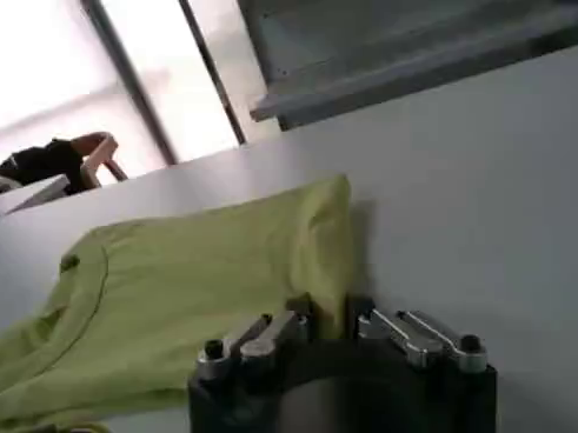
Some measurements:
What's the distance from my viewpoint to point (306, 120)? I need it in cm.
about 146.9 centimetres
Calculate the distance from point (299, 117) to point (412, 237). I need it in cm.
about 126.7 centimetres
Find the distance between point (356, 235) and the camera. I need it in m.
about 0.289 metres
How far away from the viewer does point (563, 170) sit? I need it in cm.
about 26.3 centimetres
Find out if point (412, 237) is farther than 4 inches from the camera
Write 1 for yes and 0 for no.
1
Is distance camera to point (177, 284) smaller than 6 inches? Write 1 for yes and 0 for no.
0
